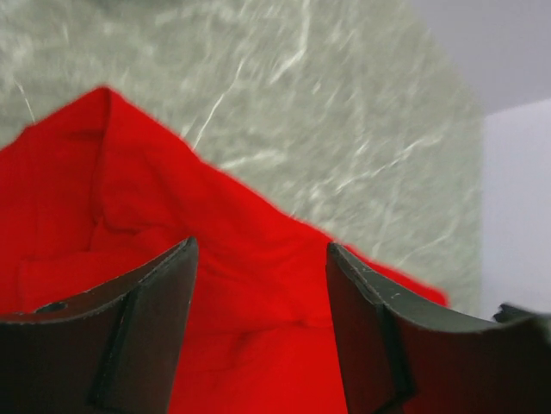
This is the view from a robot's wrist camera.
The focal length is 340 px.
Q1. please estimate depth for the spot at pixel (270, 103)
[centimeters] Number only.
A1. 34.7

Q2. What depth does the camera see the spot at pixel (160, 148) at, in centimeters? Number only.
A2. 24.6

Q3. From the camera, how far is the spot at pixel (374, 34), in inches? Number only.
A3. 19.9

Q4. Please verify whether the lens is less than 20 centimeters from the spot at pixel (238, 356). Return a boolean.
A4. false

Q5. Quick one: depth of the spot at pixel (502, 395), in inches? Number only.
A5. 1.6

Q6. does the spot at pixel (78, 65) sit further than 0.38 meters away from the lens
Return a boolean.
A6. false

